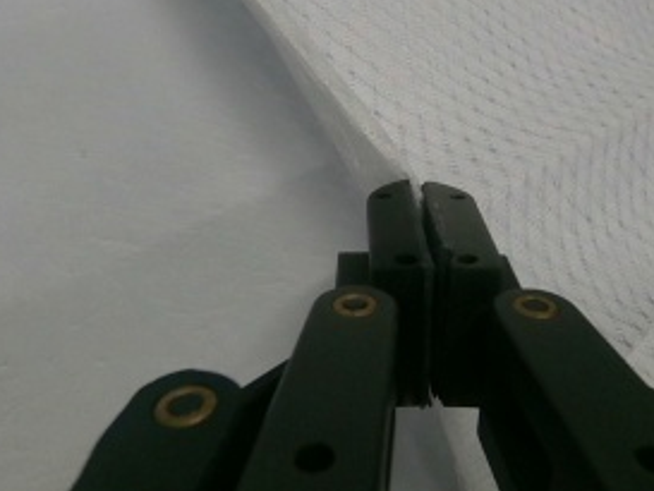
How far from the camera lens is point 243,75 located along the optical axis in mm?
130

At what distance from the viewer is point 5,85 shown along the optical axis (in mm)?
115

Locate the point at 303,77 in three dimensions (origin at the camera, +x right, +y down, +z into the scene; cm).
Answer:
(-0.5, -4.1, 12.6)

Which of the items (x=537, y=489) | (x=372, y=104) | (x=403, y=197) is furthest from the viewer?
(x=372, y=104)

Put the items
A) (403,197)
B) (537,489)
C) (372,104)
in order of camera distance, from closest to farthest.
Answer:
1. (537,489)
2. (403,197)
3. (372,104)

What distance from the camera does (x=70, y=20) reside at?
123 millimetres

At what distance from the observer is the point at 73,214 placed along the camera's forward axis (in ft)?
0.36

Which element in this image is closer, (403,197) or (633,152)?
(403,197)

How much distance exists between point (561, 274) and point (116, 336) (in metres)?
0.11

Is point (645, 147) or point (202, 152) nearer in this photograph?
point (202, 152)

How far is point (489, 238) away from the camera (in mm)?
86

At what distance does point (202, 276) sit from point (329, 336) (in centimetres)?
5.1

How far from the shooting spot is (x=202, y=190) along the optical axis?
11.8 centimetres

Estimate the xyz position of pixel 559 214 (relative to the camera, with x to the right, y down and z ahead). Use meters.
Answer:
(0.065, -0.009, 0.139)

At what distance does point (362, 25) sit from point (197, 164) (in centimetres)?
6.3

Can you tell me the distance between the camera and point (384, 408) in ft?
0.19

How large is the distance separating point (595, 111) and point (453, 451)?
0.388 feet

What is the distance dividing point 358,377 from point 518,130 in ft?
0.37

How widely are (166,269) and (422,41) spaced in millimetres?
95

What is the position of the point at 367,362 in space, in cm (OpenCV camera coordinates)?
(0.5, 1.4, 6.4)

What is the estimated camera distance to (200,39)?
0.425 feet

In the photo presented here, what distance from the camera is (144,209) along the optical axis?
0.373ft

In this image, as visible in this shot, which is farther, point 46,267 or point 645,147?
point 645,147
